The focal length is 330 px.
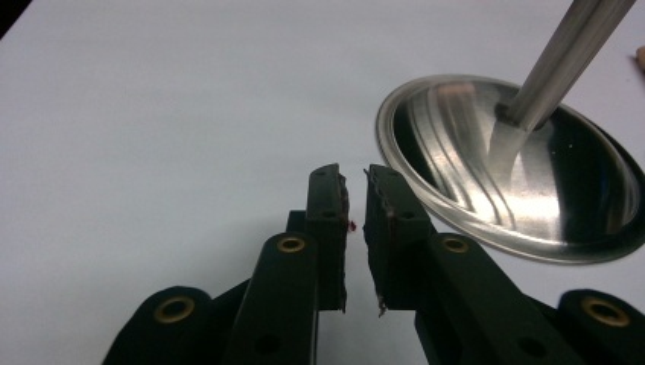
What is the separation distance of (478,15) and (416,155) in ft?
0.79

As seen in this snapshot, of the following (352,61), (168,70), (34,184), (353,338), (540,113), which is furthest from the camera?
(352,61)

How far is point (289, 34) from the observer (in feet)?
0.86

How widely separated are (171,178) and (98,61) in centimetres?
12.3

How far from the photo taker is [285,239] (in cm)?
7.3

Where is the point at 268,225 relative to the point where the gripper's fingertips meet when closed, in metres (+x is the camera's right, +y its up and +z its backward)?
(-0.033, -0.016, -0.029)

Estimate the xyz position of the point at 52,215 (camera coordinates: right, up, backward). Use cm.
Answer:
(-11.1, -1.3, -13.5)

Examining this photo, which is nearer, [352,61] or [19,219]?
[19,219]

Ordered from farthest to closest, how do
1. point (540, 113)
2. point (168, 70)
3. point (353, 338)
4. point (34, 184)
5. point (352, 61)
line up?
point (352, 61)
point (168, 70)
point (540, 113)
point (34, 184)
point (353, 338)

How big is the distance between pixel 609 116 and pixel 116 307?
0.984 feet

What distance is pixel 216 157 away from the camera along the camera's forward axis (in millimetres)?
165

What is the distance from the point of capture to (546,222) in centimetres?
15.1

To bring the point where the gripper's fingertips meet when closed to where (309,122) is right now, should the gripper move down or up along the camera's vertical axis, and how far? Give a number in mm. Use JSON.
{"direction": "up", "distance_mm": 37}

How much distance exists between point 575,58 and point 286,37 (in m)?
0.19

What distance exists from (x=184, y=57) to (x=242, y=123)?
85 millimetres

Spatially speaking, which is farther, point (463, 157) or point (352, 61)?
point (352, 61)

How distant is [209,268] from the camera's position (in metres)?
0.13

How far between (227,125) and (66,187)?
7.9 cm

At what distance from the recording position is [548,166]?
0.572 feet

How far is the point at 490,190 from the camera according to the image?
0.16 metres

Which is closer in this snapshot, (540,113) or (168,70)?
(540,113)

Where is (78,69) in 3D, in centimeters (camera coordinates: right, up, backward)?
(-15.3, 7.1, -20.6)

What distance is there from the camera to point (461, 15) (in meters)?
0.32

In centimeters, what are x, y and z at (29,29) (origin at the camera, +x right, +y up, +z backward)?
(-20.6, 10.8, -23.1)

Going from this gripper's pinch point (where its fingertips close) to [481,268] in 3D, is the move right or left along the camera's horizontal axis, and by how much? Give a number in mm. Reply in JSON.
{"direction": "right", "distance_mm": 21}

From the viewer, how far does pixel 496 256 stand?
140mm

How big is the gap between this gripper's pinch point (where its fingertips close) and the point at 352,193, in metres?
0.04
